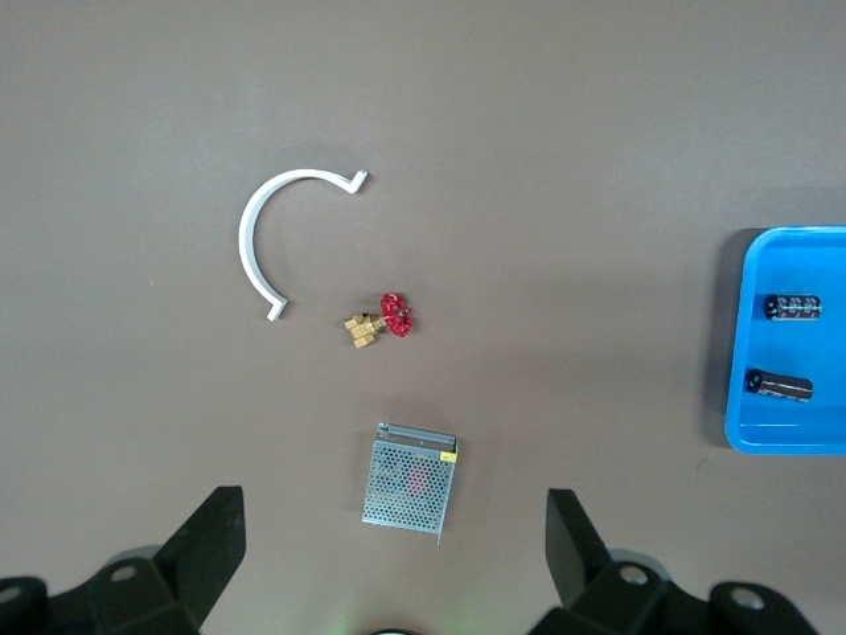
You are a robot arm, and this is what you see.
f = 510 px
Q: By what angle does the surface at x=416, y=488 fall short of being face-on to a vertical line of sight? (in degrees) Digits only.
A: 2
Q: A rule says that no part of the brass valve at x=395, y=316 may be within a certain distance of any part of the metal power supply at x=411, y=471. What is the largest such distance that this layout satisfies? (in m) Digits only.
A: 0.103
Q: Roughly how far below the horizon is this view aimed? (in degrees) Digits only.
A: 79
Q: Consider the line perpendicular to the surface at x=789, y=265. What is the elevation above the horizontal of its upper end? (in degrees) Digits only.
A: 89
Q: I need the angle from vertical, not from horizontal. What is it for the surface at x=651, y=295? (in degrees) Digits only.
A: 90
